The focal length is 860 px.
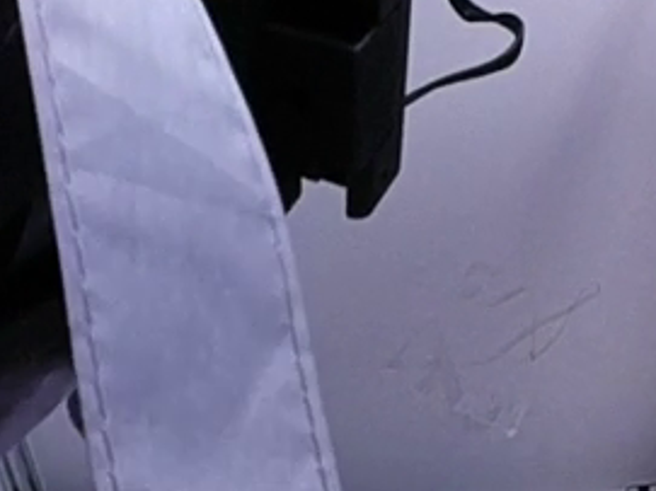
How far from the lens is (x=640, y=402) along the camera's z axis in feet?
2.240

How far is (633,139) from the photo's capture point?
0.637 m

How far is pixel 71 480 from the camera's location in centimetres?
88.8

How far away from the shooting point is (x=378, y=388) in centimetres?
75.0

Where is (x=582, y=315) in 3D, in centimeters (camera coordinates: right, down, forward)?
(20.9, 5.8, 68.2)

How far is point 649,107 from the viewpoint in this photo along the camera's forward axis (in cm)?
62.8

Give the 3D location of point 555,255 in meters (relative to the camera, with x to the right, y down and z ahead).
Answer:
(0.184, 0.008, 0.677)

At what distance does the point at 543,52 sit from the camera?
0.641 meters

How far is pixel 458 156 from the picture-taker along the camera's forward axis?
0.680 metres

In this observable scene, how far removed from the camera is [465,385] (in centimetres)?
72.5

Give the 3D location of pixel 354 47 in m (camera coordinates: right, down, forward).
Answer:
(0.004, -0.031, 0.131)

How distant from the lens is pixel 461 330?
2.345 ft
